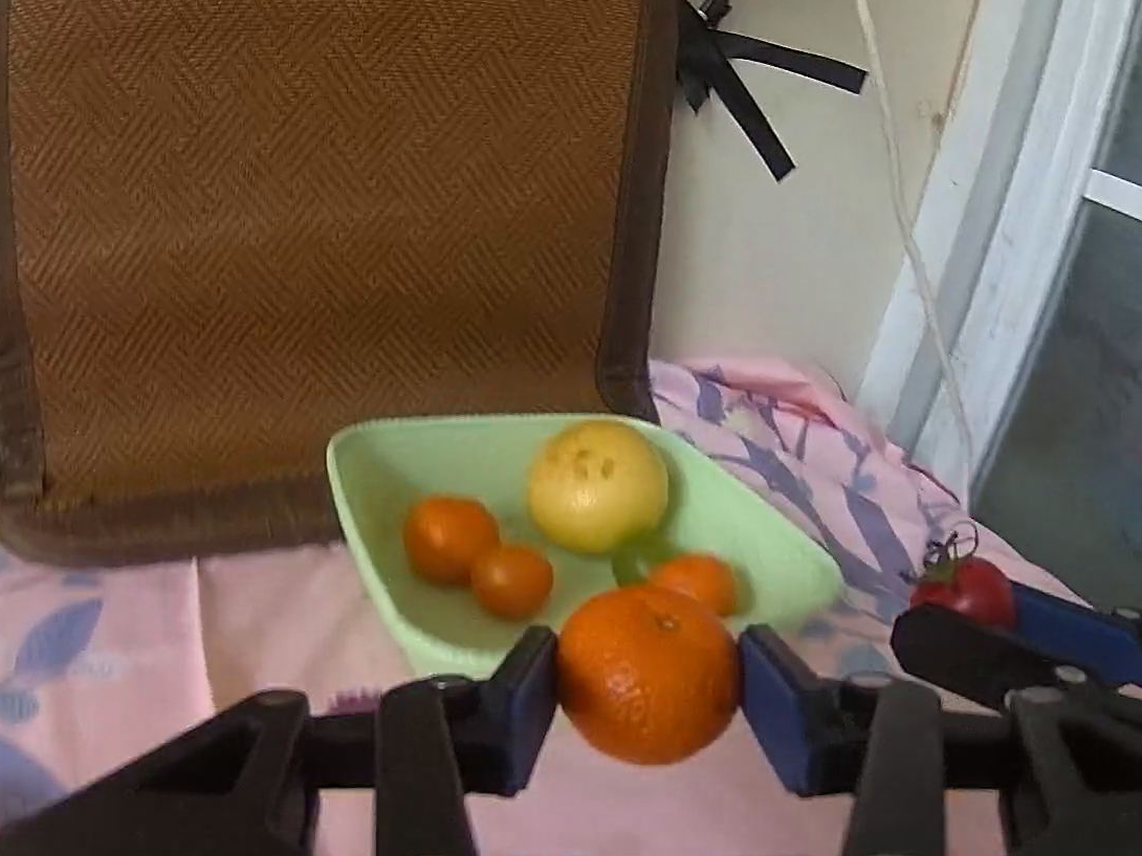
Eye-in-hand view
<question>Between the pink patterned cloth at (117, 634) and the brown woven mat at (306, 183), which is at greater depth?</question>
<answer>brown woven mat</answer>
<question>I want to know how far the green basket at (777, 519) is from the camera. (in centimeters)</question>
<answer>32.8</answer>
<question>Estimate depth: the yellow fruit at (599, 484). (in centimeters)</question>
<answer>33.5</answer>
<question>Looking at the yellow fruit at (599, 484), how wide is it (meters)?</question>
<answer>0.065</answer>
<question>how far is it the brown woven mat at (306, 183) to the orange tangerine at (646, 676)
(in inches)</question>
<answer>12.0</answer>
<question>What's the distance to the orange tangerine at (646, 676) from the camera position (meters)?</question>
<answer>0.133</answer>
